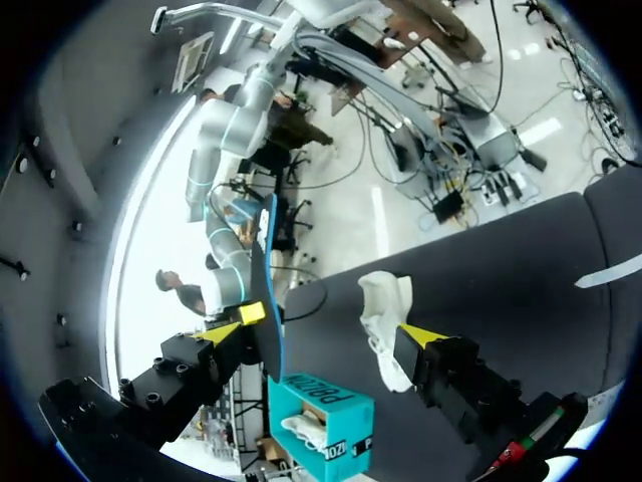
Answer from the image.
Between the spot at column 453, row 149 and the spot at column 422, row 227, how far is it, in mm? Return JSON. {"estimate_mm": 515}
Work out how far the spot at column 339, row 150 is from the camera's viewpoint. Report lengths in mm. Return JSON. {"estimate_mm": 2507}
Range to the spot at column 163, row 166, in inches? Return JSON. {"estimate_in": 110.1}
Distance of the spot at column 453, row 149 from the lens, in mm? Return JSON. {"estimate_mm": 891}
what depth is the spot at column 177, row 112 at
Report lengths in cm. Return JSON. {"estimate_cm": 266.7}
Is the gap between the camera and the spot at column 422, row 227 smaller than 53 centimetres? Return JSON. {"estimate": false}
